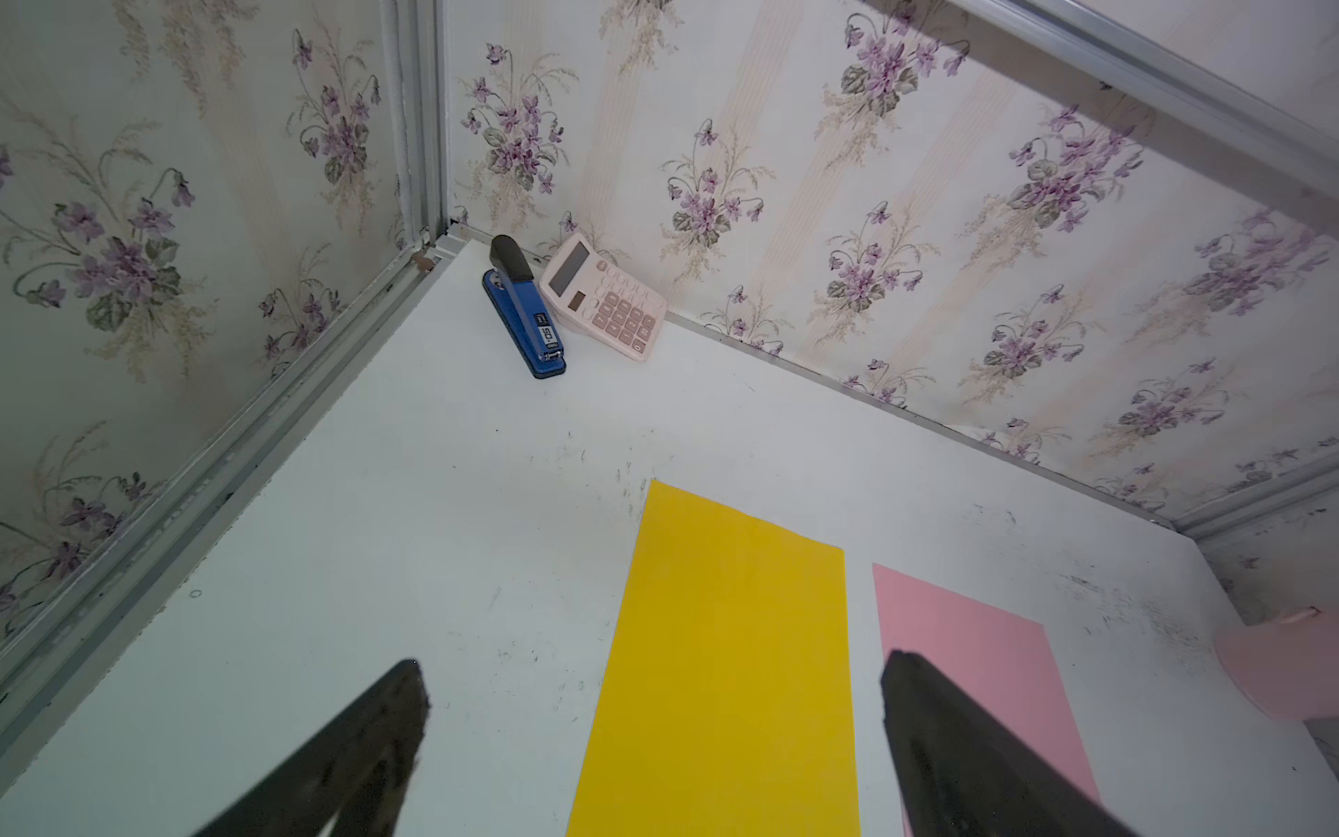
1. The gripper's maximum opening is 32cm. Is the calculator too wide to go between the fingers?
no
2. Vertically in the image, from the yellow paper at <722, 736> to the calculator: up or down?
up
3. Looking at the yellow paper at <722, 736>, would the calculator have to come closer to the camera or go farther from it to end up there?
closer
